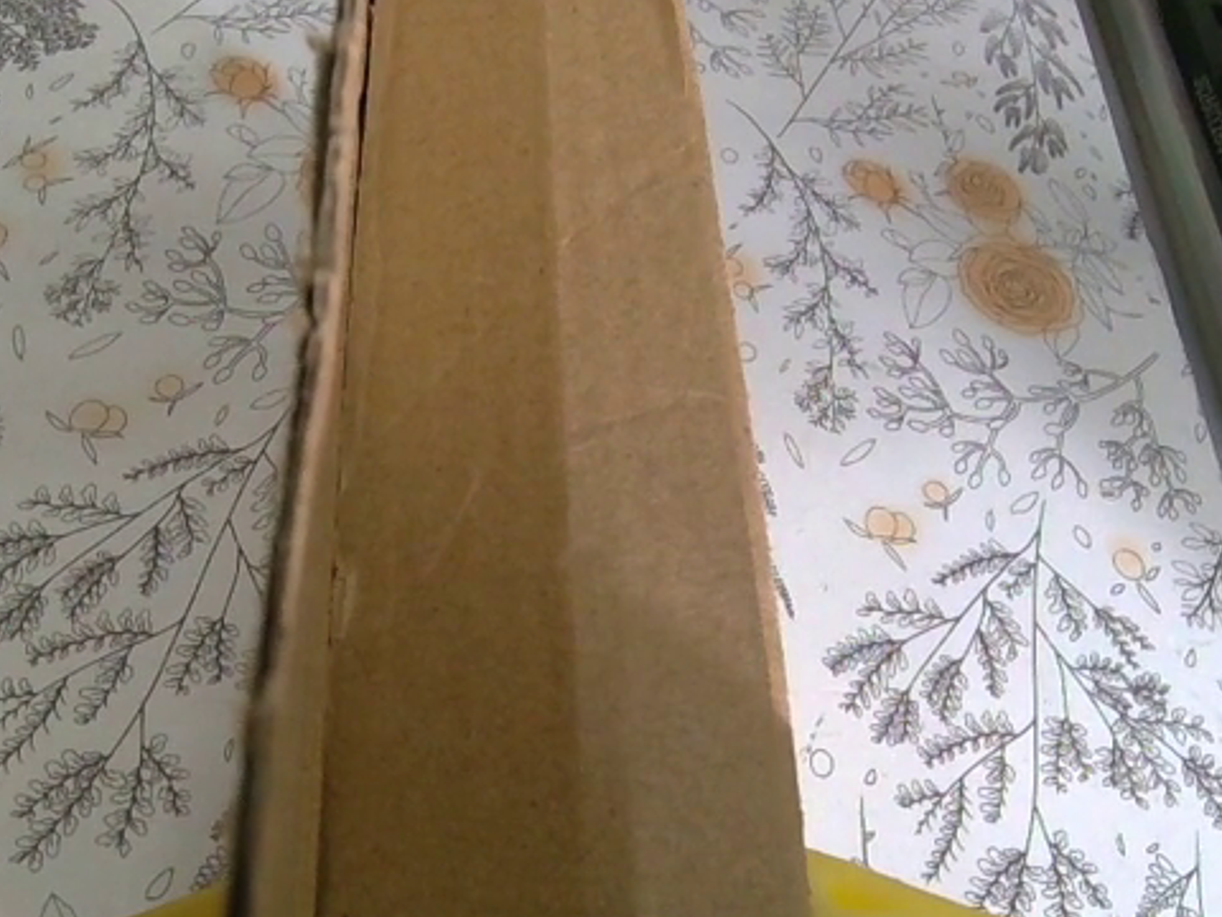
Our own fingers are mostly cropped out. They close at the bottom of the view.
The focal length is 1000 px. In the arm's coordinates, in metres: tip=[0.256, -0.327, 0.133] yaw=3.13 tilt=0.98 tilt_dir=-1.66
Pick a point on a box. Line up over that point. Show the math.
Box: pixel (523, 441)
Going straight down, the gripper lands at: (549, 907)
Error right in the picture ≈ -0.005 m
Error up in the picture ≈ 0.033 m
Picture right, in the arm's axes = (cos(yaw), sin(yaw)) = (cos(3.13), sin(3.13)) = (-1.000, 0.012)
Picture up, in the arm's axes = (-sin(yaw), cos(yaw)) = (-0.012, -1.000)
Move = error right × picture right + error up × picture up = -0.005 × (-1.000, 0.012) + 0.033 × (-0.012, -1.000) = (0.005, -0.033) m
Goal = tip + move = (0.256, -0.327) + (0.005, -0.033) = (0.261, -0.360) m
Distance to move = √(0.005² + (-0.033)²) = 0.033 m
Already lined up (within 0.02 m)? 0.033 ≥ 0.02, so no
